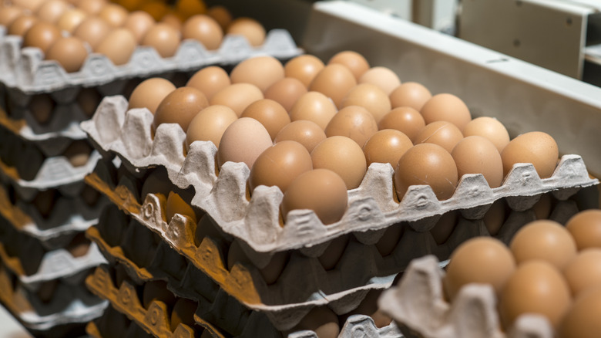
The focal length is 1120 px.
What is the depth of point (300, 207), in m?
0.84
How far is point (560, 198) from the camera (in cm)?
94.9
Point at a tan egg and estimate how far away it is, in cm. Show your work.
Position in the image: (535, 293)
Endpoints: (498, 303), (567, 285)
Size in the image = √((567 − 498)² + (303 − 285)²) = 71 px
True size ≈ 4.4 cm
Distance from the camera = focal length × true size / size in the image = 1120 × 4.4 / 71 = 69.4 cm
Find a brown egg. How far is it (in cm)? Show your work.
Position in the image: (479, 265)
Endpoints: (444, 276), (511, 255)
Size in the image = √((511 − 444)² + (276 − 255)²) = 70 px
True size ≈ 4.6 cm
Distance from the camera = focal length × true size / size in the image = 1120 × 4.6 / 70 = 73.6 cm
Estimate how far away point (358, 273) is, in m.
0.90
